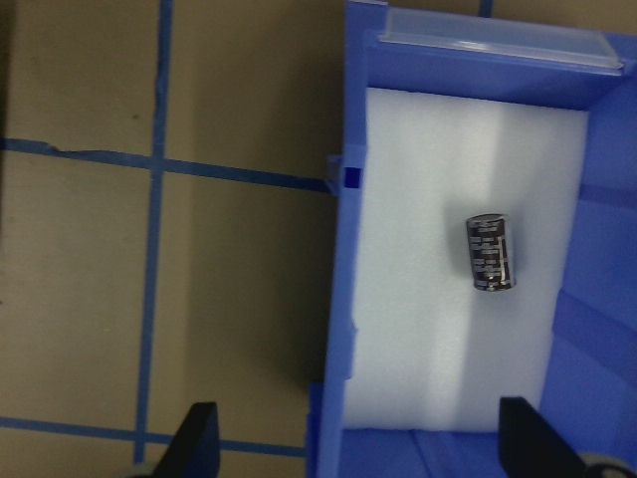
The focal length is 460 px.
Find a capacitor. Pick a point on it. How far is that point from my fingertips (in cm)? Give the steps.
Where the fingertips would meet: pixel (355, 409), depth ~ 16.0 cm
Capacitor: pixel (488, 229), depth ~ 35.0 cm
Ahead = object depth - fingertip depth = 35.0 - 16.0 = 19.0 cm
Right of the fingertips ~ 11.4 cm
Down from the fingertips ~ -6.5 cm
Distance = sqrt(ahead**2 + right**2 + down**2) = sqrt(19.0**2 + 11.4**2 + (-6.5)**2) = 23.1 cm
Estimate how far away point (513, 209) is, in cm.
36.9
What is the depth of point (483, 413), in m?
0.400
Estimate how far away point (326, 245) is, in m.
0.373
